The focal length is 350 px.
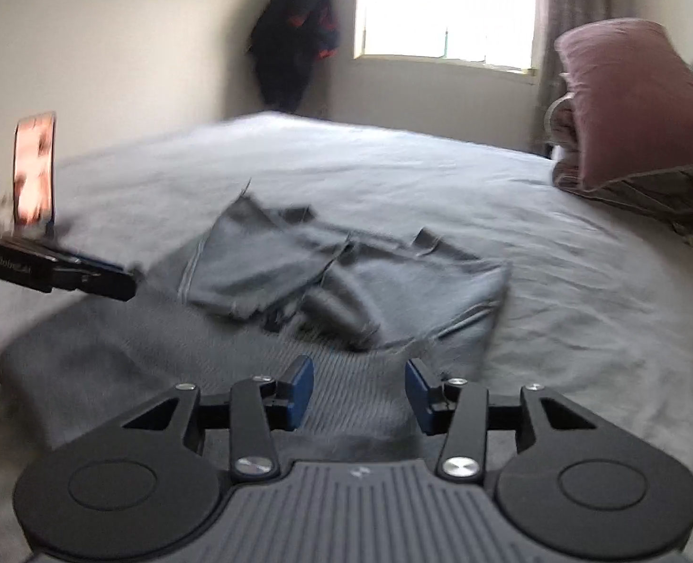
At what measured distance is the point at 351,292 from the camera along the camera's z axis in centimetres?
27.7

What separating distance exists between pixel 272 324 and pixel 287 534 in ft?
0.697

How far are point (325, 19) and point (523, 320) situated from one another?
2653mm

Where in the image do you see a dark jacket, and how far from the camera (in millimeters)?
[294,36], 1999 millimeters

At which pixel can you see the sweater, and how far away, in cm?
(355, 278), 30.5 cm

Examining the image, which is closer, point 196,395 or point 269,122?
point 196,395

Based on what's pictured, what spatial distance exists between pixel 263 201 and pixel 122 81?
1.722 meters

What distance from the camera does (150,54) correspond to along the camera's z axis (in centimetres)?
146.7

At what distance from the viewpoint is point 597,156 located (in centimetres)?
55.5

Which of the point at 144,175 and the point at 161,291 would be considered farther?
the point at 144,175

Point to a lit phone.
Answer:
[35, 174]

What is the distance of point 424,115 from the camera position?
7.426ft

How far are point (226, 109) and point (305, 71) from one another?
611 mm

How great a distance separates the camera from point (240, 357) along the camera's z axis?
195 millimetres

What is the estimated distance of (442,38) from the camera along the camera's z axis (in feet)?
6.737

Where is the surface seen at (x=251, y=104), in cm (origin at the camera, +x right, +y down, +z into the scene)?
(-71.3, -131.4, 231.0)

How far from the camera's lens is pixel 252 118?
1.679 metres

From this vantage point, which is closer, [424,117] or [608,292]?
[608,292]

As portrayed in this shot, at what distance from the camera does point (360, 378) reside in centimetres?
17.5

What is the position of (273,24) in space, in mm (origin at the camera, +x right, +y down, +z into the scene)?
(-541, -1831, 1972)
